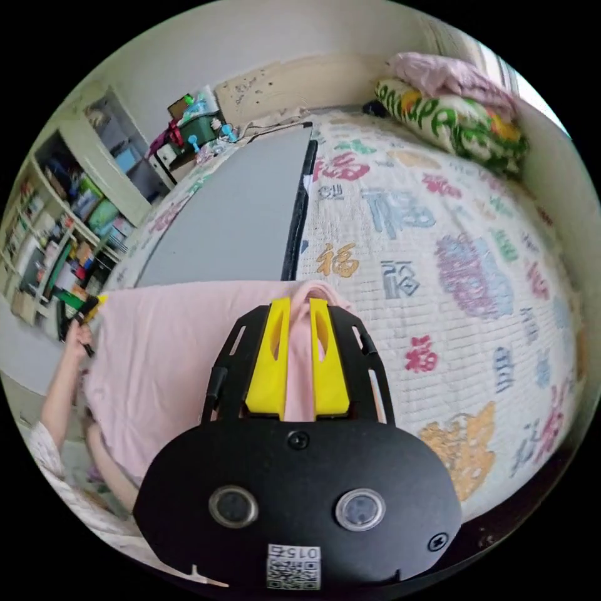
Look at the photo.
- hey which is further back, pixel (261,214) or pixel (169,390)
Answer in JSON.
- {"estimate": "pixel (261,214)"}
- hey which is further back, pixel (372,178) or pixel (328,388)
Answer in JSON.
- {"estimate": "pixel (372,178)"}
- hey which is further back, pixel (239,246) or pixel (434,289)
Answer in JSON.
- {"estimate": "pixel (239,246)"}
